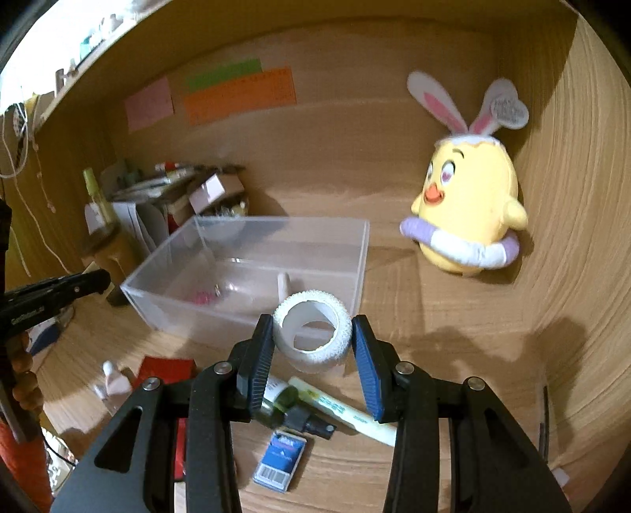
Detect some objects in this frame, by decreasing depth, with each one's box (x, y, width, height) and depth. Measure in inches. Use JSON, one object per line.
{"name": "pink sticky note", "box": [125, 77, 49, 56], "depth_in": 13.3}
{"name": "clear plastic bin", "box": [121, 217, 248, 132], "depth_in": 13.2}
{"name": "orange sticky note", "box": [184, 67, 113, 58], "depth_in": 12.2}
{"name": "green sticky note", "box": [187, 58, 75, 35], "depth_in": 11.8}
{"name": "small white bottle", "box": [277, 272, 14, 32], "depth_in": 11.7}
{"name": "yellow chick plush toy", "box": [400, 72, 128, 202], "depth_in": 8.6}
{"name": "red box", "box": [133, 356, 63, 125], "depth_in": 7.3}
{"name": "light green tube", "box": [289, 376, 108, 71], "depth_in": 5.7}
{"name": "blue small box", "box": [253, 431, 54, 62], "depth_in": 5.4}

